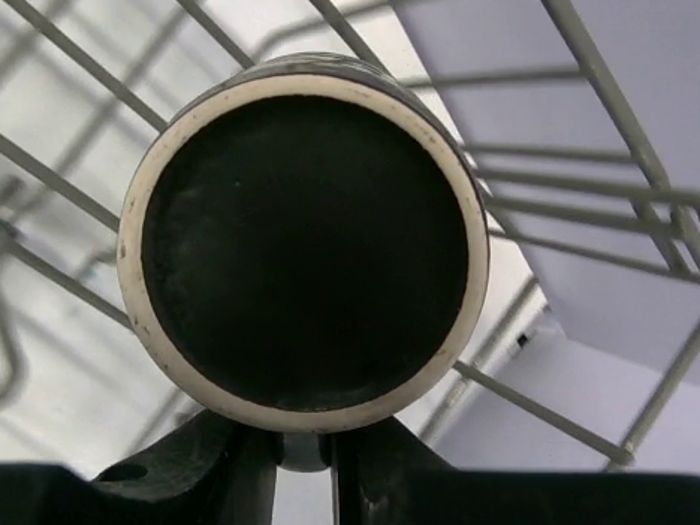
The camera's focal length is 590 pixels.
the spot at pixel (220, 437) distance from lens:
9 centimetres
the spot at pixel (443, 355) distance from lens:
8 centimetres
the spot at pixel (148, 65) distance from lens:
24 centimetres
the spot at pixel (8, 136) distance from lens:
22 centimetres
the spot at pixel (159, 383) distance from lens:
27 centimetres
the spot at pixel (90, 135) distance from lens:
23 centimetres
